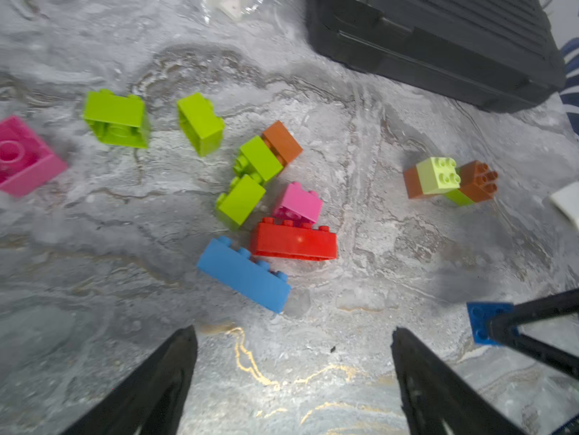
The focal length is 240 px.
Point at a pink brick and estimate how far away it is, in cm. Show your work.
Pixel: (300, 206)
Opposite edges: (280, 197), (319, 211)
Size in pixels = √((319 − 280)² + (211 − 197)²) = 41 px
Physical size ≈ 3.3 cm
Depth = focal length × physical size ÷ size in pixels = 240 × 3.3 ÷ 41 = 19.3 cm
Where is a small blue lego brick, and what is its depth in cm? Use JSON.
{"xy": [481, 310], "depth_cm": 21.8}
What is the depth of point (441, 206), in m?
0.291
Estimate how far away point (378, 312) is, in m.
0.227
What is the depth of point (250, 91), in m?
0.234
